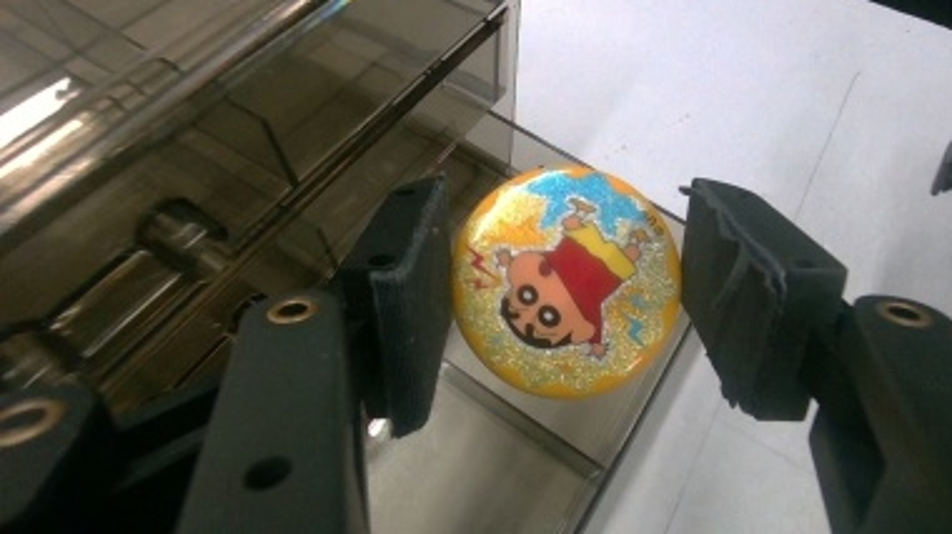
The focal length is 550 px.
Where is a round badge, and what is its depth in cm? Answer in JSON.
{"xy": [564, 254], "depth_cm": 9.3}
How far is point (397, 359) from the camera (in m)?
0.08
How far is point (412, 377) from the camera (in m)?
0.08
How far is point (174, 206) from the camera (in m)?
0.09
